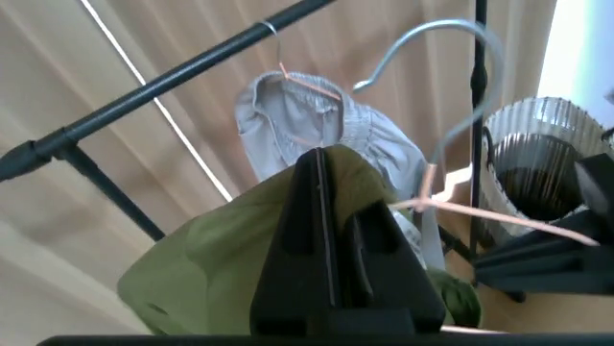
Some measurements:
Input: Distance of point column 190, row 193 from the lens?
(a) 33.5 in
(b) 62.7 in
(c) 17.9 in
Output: (a) 33.5 in
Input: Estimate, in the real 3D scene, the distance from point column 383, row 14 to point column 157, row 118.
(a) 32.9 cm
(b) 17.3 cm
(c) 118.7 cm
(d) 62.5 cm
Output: (d) 62.5 cm
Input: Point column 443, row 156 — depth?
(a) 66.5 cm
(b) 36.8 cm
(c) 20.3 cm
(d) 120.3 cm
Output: (d) 120.3 cm
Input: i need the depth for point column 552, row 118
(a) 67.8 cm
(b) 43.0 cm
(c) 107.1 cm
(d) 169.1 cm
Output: (c) 107.1 cm
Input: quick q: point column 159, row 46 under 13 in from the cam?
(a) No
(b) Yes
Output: (a) No
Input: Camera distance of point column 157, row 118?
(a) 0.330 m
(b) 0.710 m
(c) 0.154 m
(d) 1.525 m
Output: (b) 0.710 m
